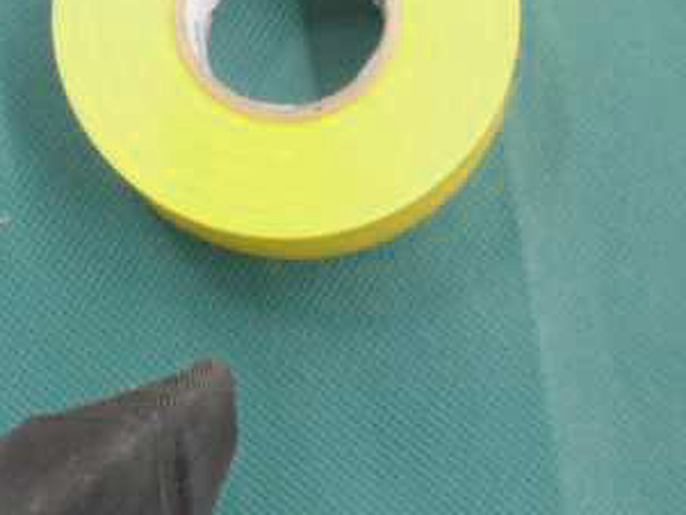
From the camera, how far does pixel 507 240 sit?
0.244 meters

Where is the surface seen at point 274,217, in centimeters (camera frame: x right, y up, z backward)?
(-1.1, 0.6, -22.8)

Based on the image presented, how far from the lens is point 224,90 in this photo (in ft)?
0.763

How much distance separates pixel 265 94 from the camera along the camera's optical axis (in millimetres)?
251

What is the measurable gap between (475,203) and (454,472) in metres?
0.046

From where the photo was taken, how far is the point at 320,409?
24.0 cm

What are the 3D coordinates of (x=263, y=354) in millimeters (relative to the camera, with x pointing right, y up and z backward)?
(-13, -16, -243)

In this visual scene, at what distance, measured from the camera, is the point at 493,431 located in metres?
0.238

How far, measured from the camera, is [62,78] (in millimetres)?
234

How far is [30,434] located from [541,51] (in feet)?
0.463

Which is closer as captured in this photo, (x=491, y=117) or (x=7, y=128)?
(x=491, y=117)

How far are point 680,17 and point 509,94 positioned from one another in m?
0.038

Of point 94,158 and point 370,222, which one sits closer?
point 370,222

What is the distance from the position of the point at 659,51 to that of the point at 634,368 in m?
0.055

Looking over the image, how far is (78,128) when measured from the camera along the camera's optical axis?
0.828ft

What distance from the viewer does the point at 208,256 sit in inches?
9.71

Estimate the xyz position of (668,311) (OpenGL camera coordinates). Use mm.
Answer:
(54, -9, -240)

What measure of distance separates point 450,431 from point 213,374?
0.279 feet

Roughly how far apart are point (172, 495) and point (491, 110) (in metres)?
0.102

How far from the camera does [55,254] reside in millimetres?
248

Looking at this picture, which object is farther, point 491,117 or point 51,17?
point 51,17
